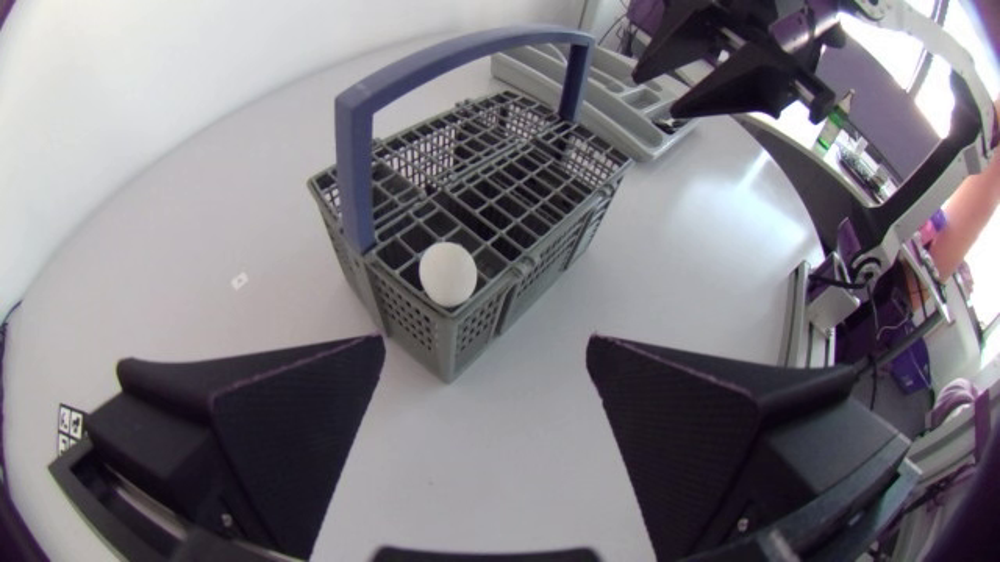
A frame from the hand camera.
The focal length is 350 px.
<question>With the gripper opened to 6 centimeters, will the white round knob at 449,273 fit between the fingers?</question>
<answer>Yes</answer>
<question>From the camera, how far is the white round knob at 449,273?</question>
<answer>Its depth is about 169 millimeters.</answer>
